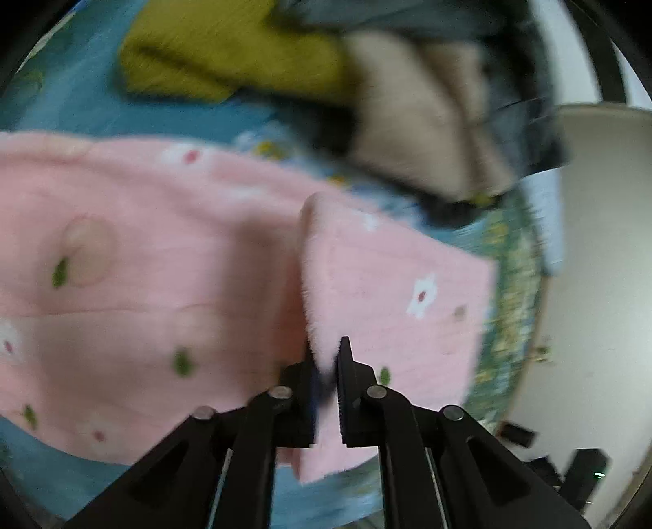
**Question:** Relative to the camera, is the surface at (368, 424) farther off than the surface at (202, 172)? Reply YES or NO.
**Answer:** NO

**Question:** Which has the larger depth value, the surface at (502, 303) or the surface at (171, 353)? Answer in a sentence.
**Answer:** Looking at the surface at (502, 303) and the surface at (171, 353), the one further back is the surface at (502, 303).

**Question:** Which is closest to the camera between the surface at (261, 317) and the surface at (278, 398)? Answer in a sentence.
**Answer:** The surface at (261, 317) and the surface at (278, 398) differ in depth, and the closer of them is the surface at (278, 398).

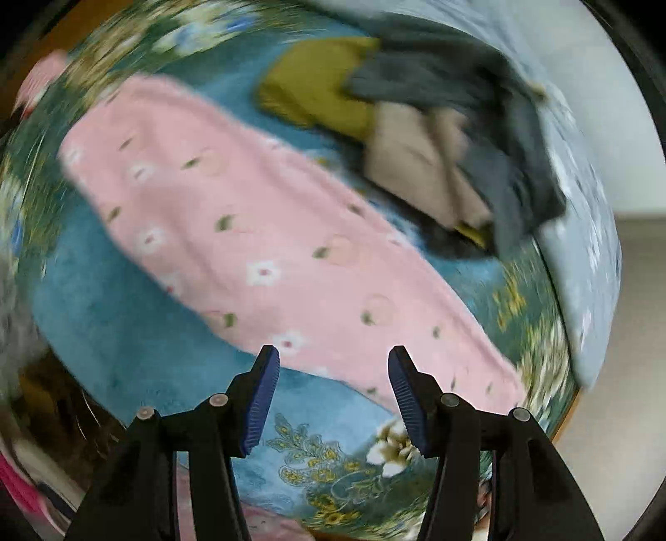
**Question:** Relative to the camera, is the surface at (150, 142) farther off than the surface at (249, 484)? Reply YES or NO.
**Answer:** NO

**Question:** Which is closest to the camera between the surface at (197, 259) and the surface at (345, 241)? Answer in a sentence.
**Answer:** The surface at (197, 259) and the surface at (345, 241) differ in depth, and the closer of them is the surface at (197, 259).

